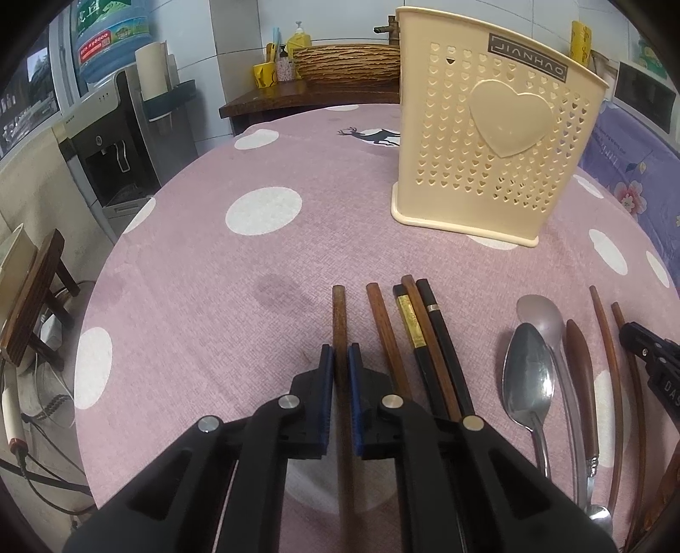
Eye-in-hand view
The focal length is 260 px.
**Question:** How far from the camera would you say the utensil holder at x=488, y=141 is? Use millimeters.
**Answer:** 123 millimeters

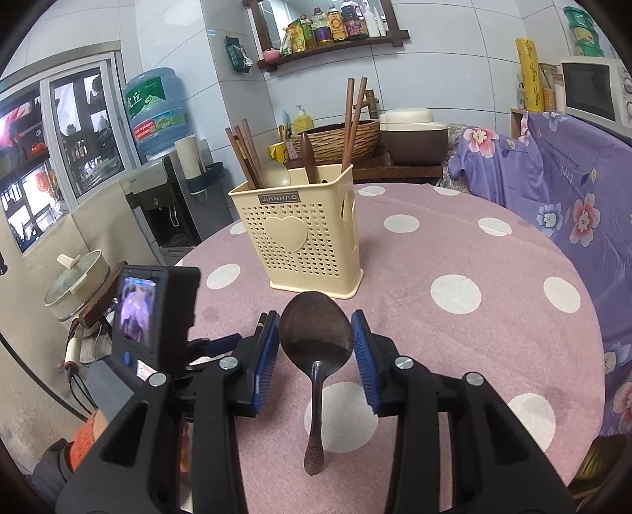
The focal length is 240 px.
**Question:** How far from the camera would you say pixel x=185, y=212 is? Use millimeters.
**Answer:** 903 millimeters

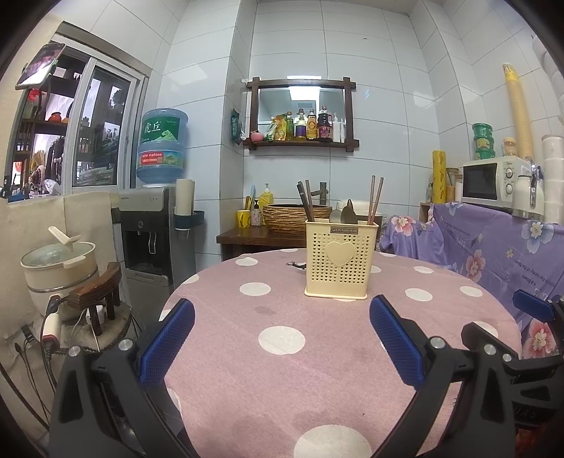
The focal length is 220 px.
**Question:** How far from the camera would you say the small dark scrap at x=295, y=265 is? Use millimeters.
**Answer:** 638 millimeters

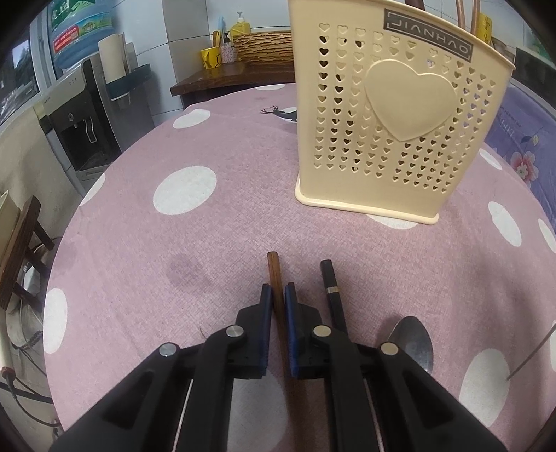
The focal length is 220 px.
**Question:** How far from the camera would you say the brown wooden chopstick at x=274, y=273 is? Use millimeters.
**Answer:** 133 millimeters

